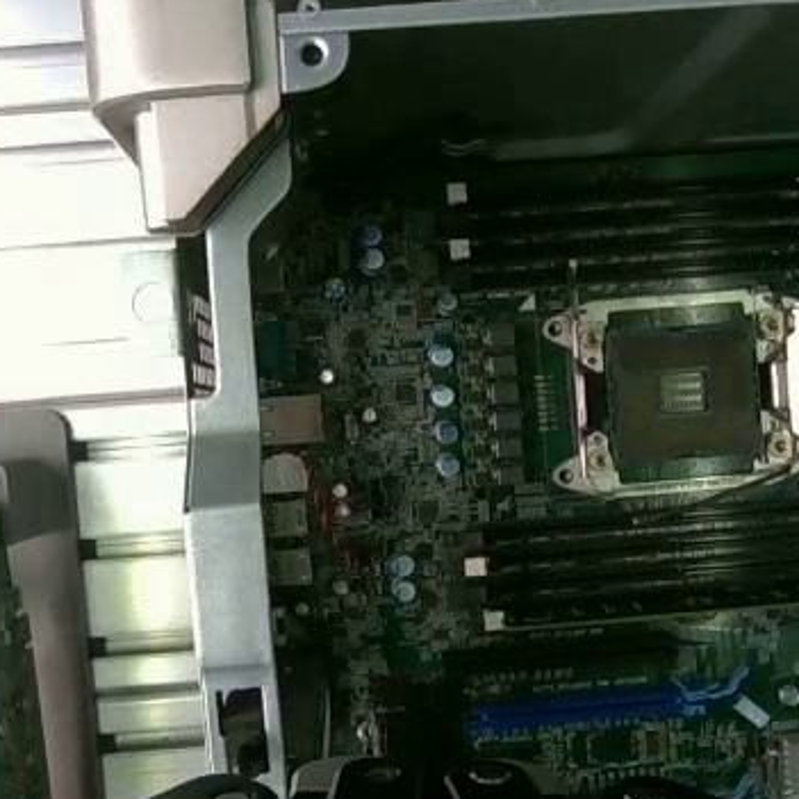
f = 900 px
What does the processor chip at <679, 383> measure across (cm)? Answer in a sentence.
The processor chip at <679, 383> has a width of 6 centimeters.
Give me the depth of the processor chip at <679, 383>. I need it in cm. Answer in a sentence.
Measured from the camera, the processor chip at <679, 383> is 34 centimeters away.
